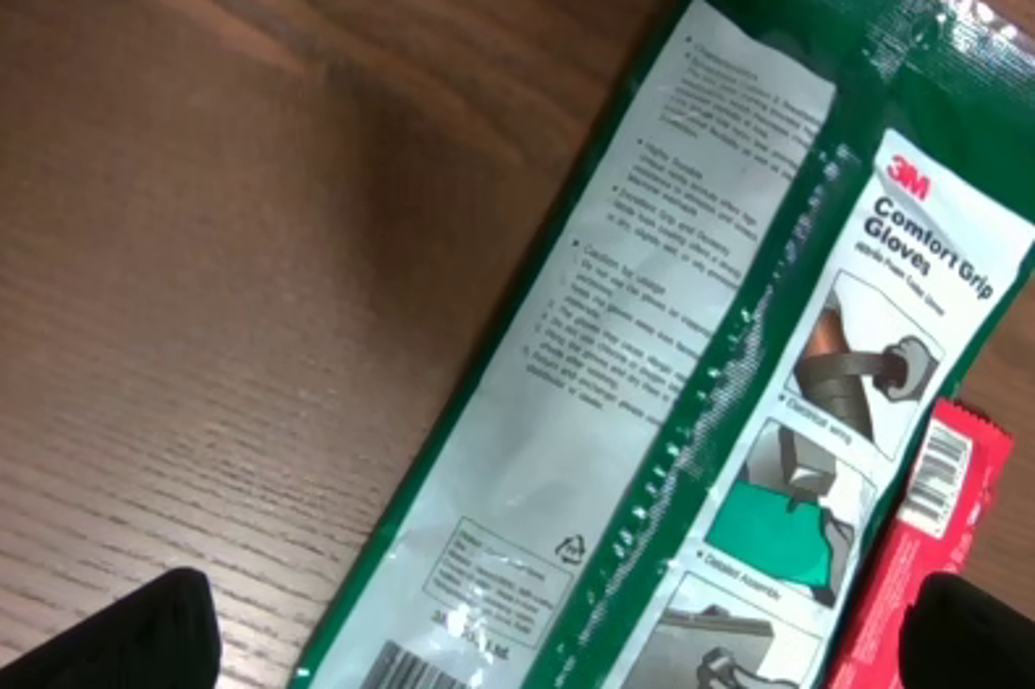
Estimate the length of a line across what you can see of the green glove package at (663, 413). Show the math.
Actual size ≈ 12.7 cm
Edge pixels: (498, 322), (876, 532)
Apparent size = √((876 - 498)² + (532 - 322)²) = 432 px
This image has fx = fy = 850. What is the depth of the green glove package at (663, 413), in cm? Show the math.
Distance from the camera = focal length · actual size / apparent size = 850 · 12.7 / 432 = 25.0 cm
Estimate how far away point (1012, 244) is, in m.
0.259
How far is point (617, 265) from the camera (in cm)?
23.2
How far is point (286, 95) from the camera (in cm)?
23.0
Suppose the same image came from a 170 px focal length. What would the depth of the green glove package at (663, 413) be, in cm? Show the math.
Distance from the camera = focal length · actual size / apparent size = 170 · 12.7 / 432 = 5.0 cm
